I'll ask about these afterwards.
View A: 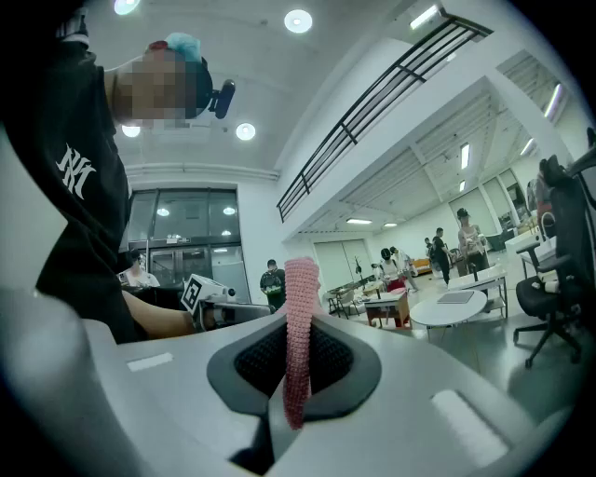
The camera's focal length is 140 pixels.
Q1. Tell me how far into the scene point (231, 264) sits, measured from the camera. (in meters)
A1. approximately 3.61 m

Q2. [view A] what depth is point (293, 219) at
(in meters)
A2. approximately 3.70 m

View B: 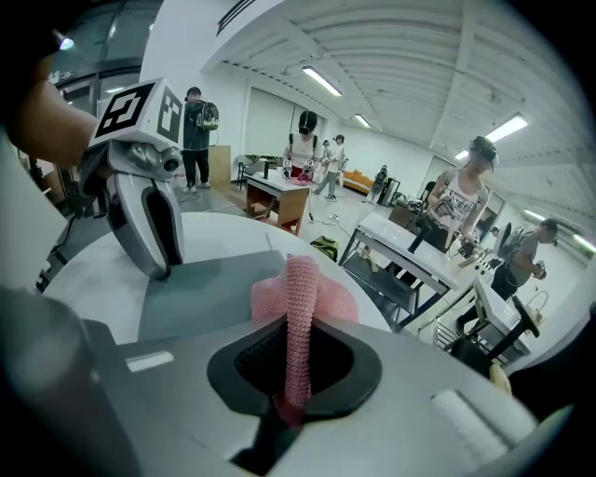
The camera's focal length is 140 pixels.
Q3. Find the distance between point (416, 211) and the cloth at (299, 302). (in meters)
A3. approximately 3.00 m

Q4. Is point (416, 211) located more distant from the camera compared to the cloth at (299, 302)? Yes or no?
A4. yes

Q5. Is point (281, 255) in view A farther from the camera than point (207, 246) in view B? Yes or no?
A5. yes

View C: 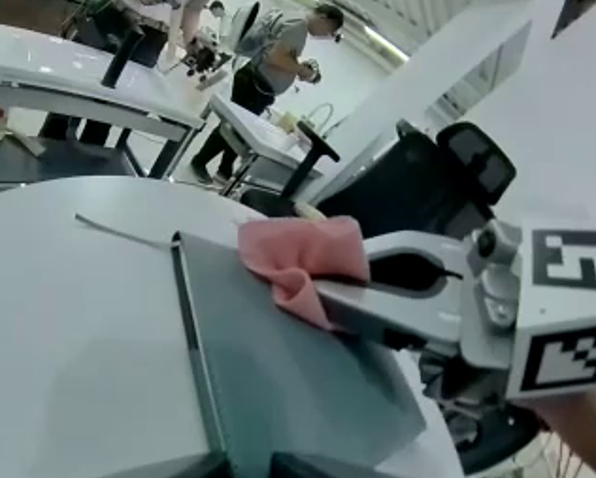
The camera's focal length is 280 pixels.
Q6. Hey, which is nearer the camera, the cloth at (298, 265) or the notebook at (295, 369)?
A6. the notebook

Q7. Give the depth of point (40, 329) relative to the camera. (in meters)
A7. approximately 0.08 m

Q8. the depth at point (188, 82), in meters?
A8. approximately 3.24 m

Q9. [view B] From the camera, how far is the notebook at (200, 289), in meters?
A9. approximately 0.12 m

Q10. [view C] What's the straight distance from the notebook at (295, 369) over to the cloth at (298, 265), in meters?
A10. approximately 0.07 m

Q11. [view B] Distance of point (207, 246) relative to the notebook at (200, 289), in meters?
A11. approximately 0.08 m

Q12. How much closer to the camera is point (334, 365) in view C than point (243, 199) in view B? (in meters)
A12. 2.36 m

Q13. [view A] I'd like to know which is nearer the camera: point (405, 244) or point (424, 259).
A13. point (424, 259)

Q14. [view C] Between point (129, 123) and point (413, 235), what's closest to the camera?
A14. point (413, 235)

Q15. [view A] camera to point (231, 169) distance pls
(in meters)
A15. approximately 3.88 m

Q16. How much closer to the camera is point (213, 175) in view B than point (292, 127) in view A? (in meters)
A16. 0.45 m

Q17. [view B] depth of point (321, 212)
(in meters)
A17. approximately 2.92 m

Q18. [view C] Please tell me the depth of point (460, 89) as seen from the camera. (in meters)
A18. approximately 3.91 m

